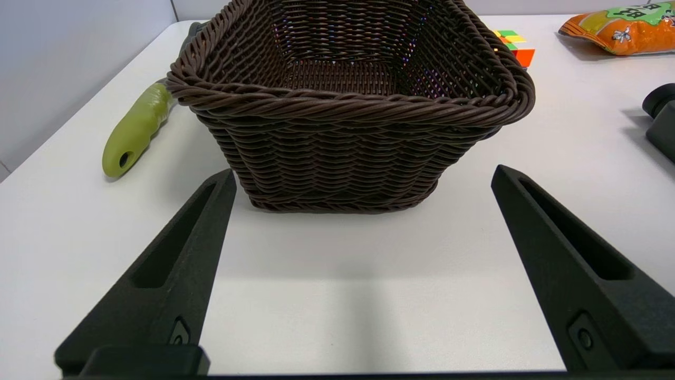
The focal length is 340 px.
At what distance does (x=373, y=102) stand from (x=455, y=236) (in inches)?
4.75

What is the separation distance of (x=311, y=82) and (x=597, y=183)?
293mm

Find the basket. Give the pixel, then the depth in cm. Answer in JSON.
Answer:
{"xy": [348, 106], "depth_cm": 15.9}

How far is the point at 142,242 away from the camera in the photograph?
0.763 ft

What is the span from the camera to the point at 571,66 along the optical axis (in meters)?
0.442

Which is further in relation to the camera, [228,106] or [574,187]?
[574,187]

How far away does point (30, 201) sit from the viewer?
0.265 metres

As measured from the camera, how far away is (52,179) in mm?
285

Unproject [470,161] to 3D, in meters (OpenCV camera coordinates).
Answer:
(0.111, -0.029, 0.295)

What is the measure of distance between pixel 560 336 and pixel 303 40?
0.399 meters

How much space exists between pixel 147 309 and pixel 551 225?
96 millimetres

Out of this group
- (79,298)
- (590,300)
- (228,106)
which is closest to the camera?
(590,300)

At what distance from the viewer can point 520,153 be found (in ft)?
0.995

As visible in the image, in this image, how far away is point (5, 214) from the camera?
0.255 meters

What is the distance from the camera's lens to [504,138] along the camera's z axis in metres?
0.322

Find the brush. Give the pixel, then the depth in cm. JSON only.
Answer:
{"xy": [134, 132], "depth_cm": 29.2}

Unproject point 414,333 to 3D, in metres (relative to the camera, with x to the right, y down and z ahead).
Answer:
(0.039, 0.075, 0.183)

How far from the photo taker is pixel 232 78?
0.240 metres

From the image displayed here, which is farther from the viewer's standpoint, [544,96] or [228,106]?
[544,96]
